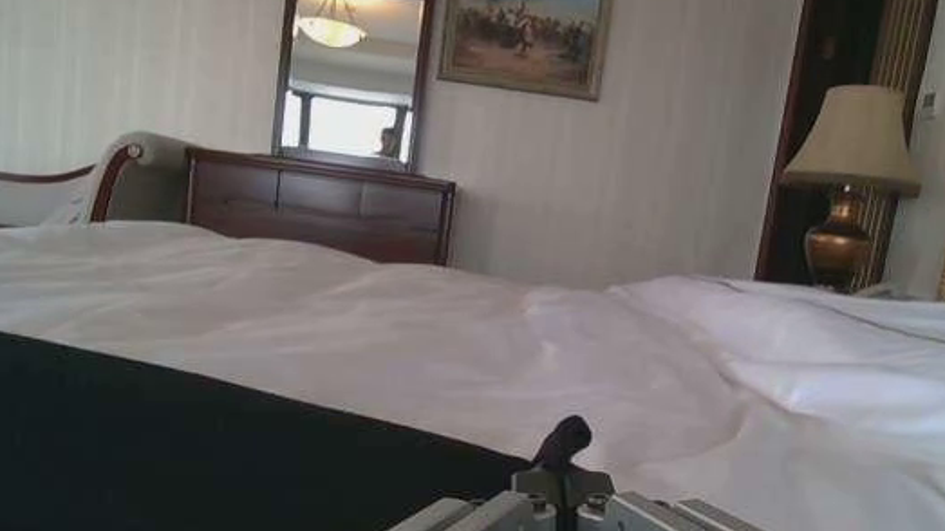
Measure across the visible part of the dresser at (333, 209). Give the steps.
Physical size ≈ 112.3 cm
Edges: (191, 191), (450, 225)
Apparent size = sqrt((450 - 191)^2 + (225 - 191)^2) = 261 px
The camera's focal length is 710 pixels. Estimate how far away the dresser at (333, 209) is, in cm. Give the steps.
Distance from the camera = focal length * physical size / apparent size = 710 * 112.3 / 261 = 305.5 cm
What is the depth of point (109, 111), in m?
3.411
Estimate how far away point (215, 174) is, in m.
3.023
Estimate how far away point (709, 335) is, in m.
1.040
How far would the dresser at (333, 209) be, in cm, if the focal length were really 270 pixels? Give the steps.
Distance from the camera = focal length * physical size / apparent size = 270 * 112.3 / 261 = 116.2 cm
